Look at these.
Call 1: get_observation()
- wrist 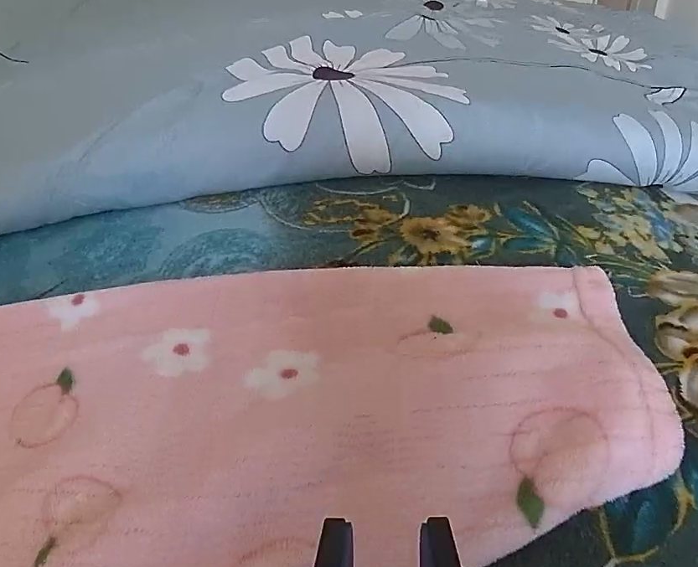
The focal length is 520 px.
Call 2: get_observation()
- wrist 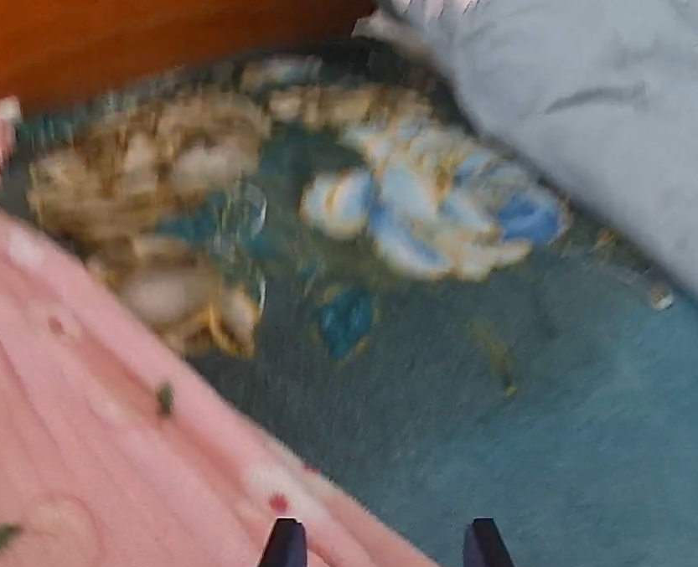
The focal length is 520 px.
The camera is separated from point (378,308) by 28 cm.
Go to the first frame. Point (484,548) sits 16 cm from the camera.
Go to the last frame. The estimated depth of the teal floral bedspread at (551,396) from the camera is 25 cm.
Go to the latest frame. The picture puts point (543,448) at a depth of 22 cm.
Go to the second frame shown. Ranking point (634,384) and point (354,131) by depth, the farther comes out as point (354,131).
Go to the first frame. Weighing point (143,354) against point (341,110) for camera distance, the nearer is point (143,354).
